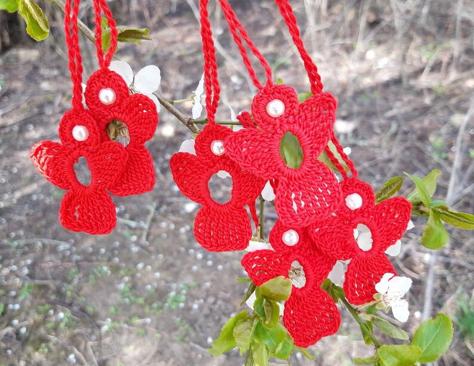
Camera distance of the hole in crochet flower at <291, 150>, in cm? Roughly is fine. 17 cm
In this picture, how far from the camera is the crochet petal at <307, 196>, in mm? 160 mm
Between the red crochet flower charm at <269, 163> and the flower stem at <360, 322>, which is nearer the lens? The red crochet flower charm
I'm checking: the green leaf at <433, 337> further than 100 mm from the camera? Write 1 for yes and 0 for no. 1
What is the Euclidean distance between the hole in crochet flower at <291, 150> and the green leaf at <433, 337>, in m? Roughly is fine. 0.07 m
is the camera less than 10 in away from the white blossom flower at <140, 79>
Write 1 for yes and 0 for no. 1
